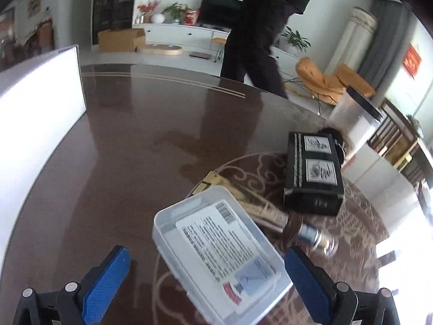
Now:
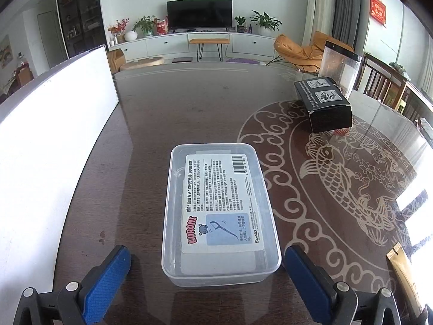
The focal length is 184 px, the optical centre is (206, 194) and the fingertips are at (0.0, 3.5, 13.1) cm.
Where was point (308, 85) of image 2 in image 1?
[303, 143]
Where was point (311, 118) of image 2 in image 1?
[285, 199]
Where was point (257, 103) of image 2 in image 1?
[238, 148]
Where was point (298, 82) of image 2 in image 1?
[293, 134]
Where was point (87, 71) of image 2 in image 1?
[58, 76]
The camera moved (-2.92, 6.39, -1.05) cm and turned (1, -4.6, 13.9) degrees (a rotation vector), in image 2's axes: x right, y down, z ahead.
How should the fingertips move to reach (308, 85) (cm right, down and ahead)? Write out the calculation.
Match in image 1: (303, 143)
Lens distortion: too large to triangulate
Depth by eye ≈ 19.6 cm
Right of the camera ≈ 14.4 cm
Down from the camera ≈ -15.3 cm
From the fingertips = (right, down, depth) - fingertips = (14.4, -15.3, 19.6) - (0.0, 3.5, 13.1) = (14.4, -18.8, 6.5) cm
Is that point where the fingertips would close? no
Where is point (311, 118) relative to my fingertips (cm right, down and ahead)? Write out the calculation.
Match in image 1: (285, 199)
Lens distortion: too large to triangulate
Depth by eye ≈ 17.2 cm
Right of the camera ≈ 12.0 cm
Down from the camera ≈ -8.6 cm
From the fingertips = (right, down, depth) - fingertips = (12.0, -8.6, 17.2) - (0.0, 3.5, 13.1) = (12.0, -12.1, 4.1) cm
Is that point where the fingertips would close? no
